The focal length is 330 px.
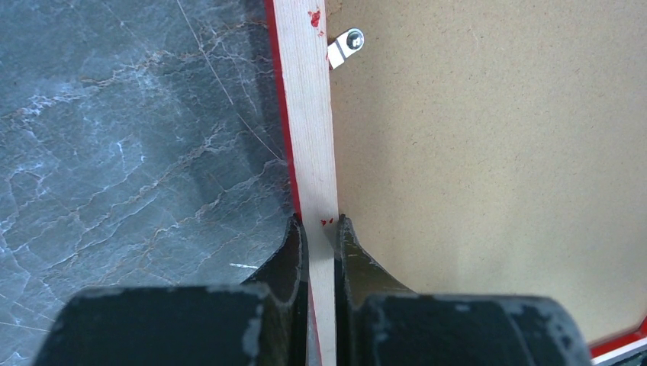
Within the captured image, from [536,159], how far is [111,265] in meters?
0.21

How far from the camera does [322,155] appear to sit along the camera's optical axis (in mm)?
121

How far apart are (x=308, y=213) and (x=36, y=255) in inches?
4.26

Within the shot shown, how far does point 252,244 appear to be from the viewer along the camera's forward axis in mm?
156

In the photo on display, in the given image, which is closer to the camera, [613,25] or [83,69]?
[83,69]

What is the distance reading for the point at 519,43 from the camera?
0.13 metres

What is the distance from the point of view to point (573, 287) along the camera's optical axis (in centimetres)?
24.7

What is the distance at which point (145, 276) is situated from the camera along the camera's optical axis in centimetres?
14.7

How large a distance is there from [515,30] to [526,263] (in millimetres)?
150

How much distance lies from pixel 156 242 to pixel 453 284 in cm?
16.5

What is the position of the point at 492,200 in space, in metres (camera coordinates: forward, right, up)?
(0.173, 0.086, -0.009)

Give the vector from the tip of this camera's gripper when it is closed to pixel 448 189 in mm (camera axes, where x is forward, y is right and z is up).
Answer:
(11, 60, 16)

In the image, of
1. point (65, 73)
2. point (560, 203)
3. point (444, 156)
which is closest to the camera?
point (65, 73)

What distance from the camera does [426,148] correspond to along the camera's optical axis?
0.14 metres

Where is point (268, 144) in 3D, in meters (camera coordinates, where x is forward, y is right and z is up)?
(0.134, -0.024, 0.016)

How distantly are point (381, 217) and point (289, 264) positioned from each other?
75mm

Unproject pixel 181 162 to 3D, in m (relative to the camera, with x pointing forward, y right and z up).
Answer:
(0.128, -0.057, 0.008)

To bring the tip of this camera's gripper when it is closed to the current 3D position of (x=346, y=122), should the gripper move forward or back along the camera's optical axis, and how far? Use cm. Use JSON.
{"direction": "back", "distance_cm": 2.1}

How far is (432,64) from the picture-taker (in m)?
0.13

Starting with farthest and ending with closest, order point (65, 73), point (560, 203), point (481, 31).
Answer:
point (560, 203), point (481, 31), point (65, 73)

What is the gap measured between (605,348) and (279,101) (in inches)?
15.60

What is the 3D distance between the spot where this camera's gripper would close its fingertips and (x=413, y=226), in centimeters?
4.8

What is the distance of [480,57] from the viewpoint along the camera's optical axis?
131 millimetres

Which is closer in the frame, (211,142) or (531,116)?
(211,142)

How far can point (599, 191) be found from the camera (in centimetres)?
19.8

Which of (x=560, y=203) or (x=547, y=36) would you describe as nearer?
(x=547, y=36)

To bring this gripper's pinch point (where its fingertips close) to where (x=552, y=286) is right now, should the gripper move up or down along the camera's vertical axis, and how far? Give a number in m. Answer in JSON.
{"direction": "down", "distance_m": 0.055}
